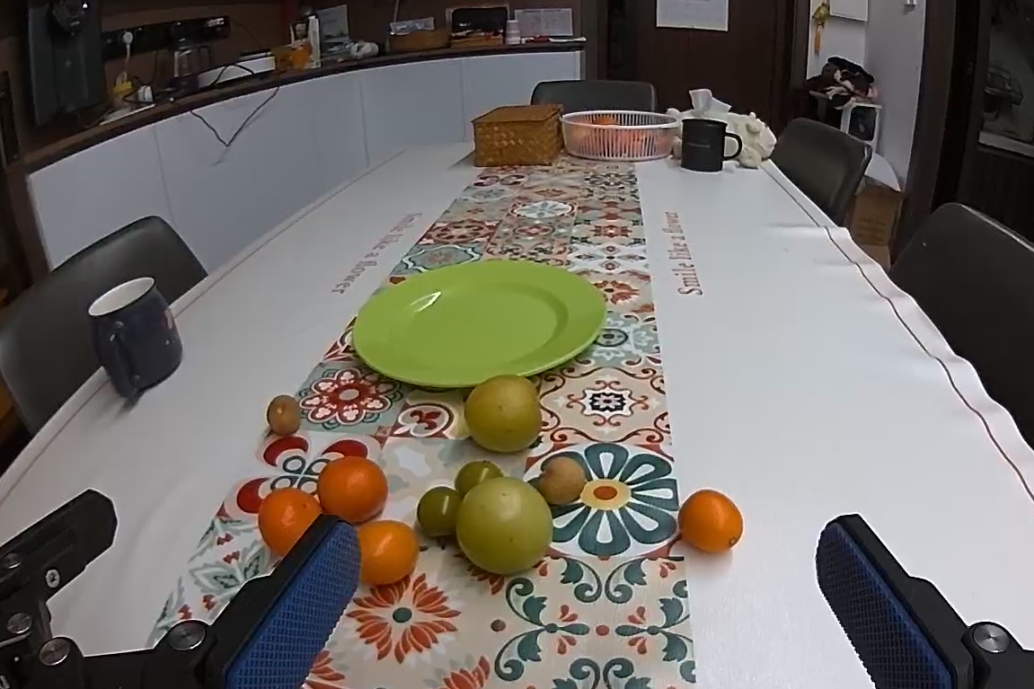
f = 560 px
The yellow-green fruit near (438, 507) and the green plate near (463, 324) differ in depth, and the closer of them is the yellow-green fruit.
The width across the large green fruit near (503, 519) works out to 5 centimeters.
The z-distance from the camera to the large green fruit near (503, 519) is 25 centimeters.
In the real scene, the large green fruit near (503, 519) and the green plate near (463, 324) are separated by 26 centimeters, point to point.
